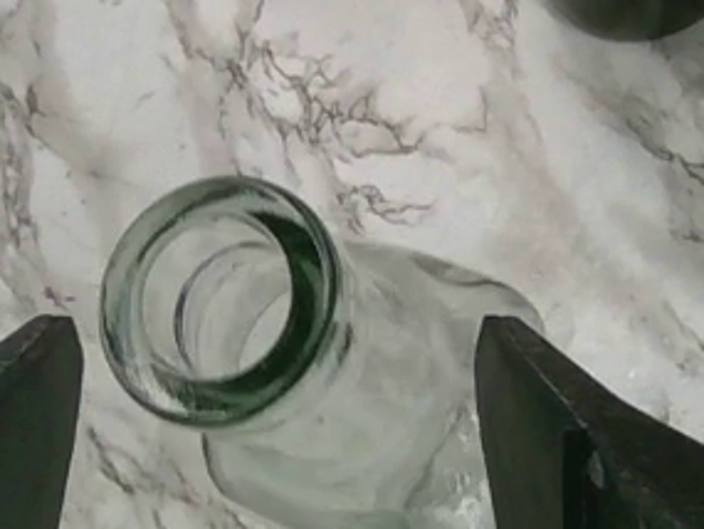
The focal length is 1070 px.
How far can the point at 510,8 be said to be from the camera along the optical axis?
40.5cm

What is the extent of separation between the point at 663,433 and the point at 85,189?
357mm

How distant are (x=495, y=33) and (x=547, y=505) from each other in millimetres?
319

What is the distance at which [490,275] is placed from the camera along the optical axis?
379 mm

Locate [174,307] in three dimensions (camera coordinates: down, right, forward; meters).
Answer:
(0.005, -0.021, 0.126)

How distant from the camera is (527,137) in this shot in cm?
39.0

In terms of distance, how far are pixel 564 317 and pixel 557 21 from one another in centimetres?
11.3

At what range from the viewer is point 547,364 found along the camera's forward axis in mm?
123

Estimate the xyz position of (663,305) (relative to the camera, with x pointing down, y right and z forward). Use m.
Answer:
(0.013, 0.103, 0.362)

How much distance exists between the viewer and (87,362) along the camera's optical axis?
0.41 meters

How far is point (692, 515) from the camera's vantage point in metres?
0.08

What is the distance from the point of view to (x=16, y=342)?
0.13 metres

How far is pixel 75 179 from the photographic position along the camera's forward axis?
1.419 ft

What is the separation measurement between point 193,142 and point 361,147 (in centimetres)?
6.9

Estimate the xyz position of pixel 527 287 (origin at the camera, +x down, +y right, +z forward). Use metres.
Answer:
(0.008, 0.060, 0.375)

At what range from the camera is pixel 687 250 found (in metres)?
0.36
